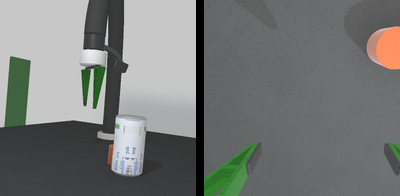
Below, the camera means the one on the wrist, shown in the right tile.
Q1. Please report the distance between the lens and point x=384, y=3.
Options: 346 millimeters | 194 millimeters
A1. 194 millimeters

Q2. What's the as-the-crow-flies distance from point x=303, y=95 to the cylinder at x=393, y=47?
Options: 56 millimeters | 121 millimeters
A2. 121 millimeters

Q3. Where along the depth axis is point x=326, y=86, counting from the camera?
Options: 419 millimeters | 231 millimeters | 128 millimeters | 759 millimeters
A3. 231 millimeters

